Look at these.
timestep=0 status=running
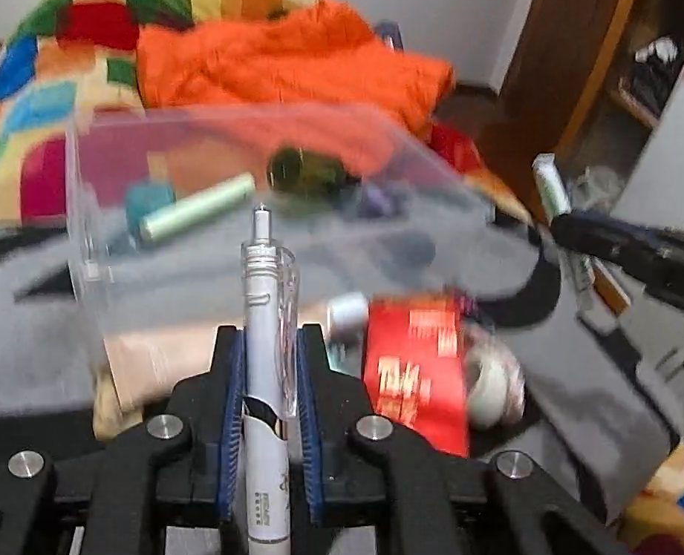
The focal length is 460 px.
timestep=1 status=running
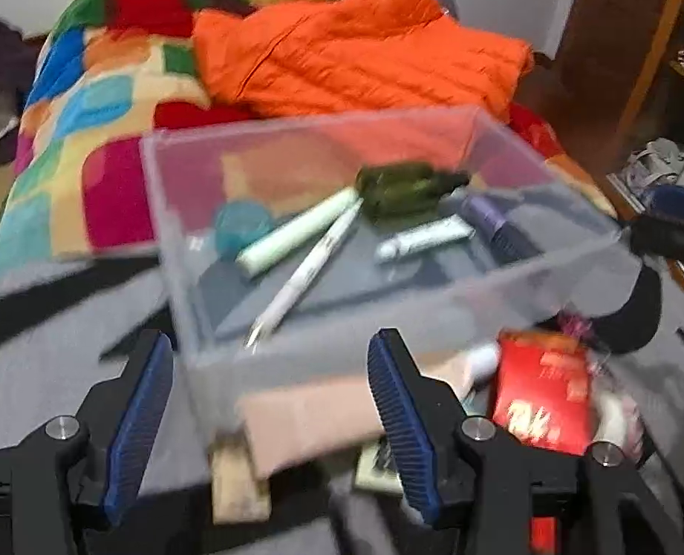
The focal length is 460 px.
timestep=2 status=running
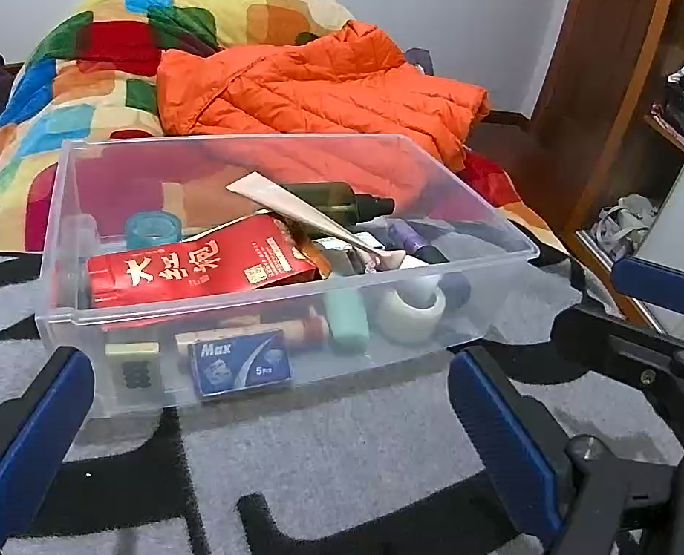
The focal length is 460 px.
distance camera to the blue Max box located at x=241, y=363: 20.1 centimetres.
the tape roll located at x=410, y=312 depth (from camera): 23.0 centimetres.
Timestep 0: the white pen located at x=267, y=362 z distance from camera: 10.8 centimetres.
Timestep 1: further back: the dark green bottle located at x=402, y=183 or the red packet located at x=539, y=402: The dark green bottle.
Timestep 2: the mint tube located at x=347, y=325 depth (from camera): 21.5 centimetres.
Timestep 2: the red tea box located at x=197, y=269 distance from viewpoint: 25.1 centimetres.
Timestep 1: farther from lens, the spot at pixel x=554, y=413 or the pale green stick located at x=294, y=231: The pale green stick located at x=294, y=231.
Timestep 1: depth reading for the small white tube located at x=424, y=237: 31.1 centimetres.
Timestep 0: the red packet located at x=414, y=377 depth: 23.5 centimetres.
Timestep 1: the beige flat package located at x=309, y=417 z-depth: 18.5 centimetres.
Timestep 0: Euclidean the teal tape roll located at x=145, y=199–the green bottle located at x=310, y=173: 13.2 centimetres.
